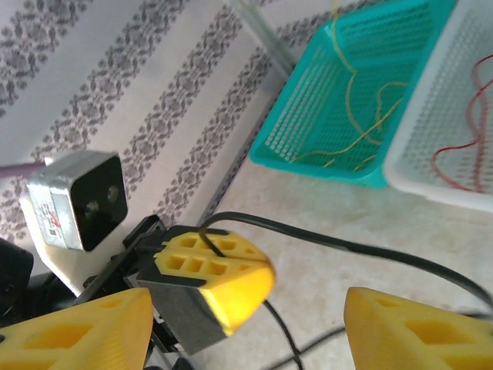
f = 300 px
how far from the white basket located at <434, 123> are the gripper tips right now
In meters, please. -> 0.420m
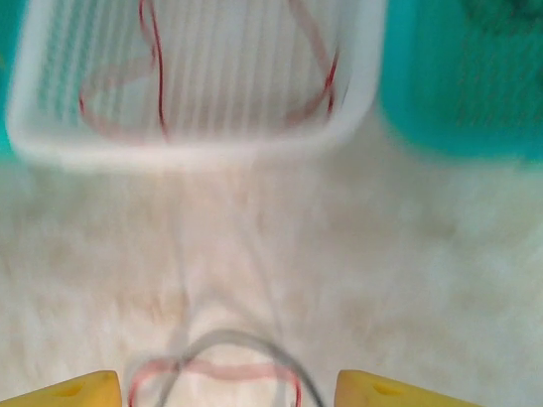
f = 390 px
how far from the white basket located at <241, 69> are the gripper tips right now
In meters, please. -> 0.310m
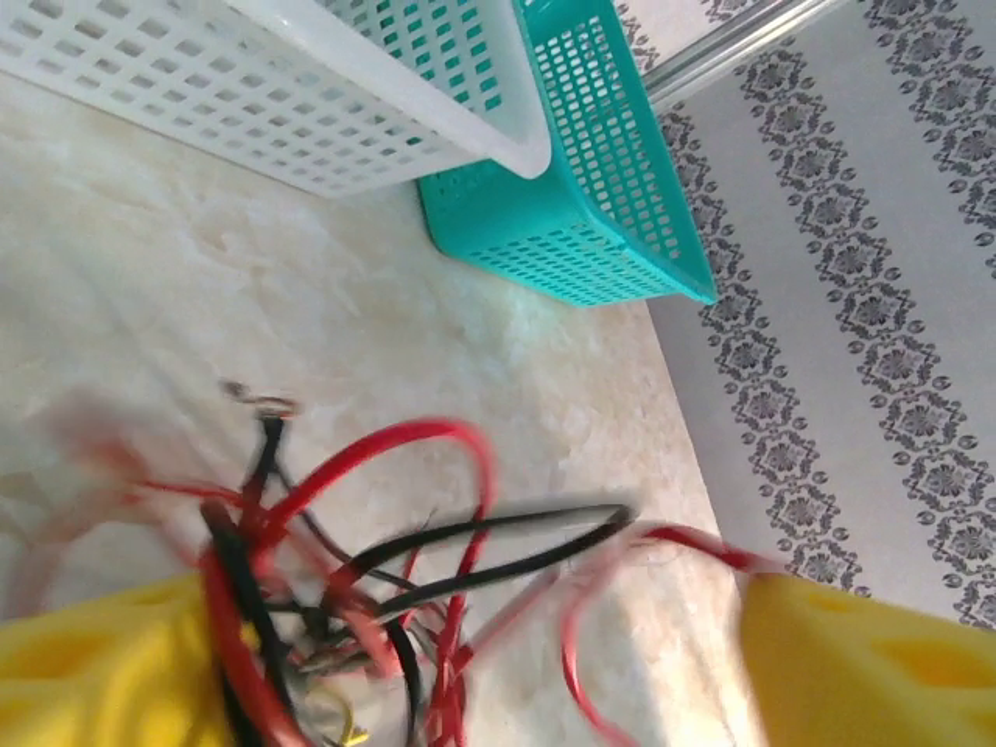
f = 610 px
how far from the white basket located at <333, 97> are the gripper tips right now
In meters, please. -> 0.176m
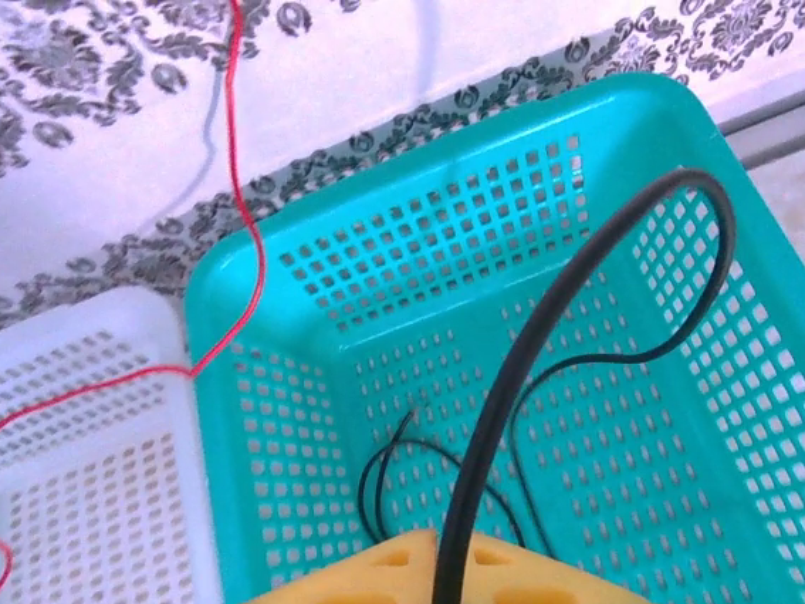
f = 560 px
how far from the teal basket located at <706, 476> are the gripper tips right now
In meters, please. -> 0.244m
